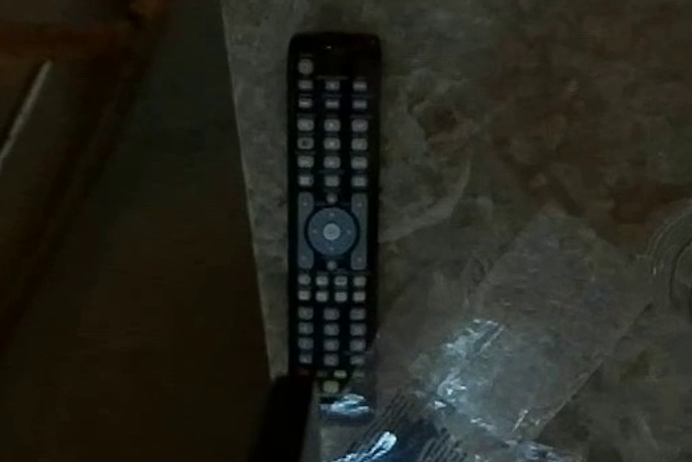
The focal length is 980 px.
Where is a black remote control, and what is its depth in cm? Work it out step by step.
Position in the image: (334, 59)
Opposite edges: (327, 396), (335, 33)
Span in the image = √((335 − 327)² + (396 − 33)²) = 363 px
Physical span ≈ 19.3 cm
Distance from the camera = focal length × physical span ÷ span in the image = 980 × 19.3 ÷ 363 = 52.1 cm
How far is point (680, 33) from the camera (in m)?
0.518
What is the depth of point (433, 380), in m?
0.551
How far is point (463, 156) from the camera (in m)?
0.534
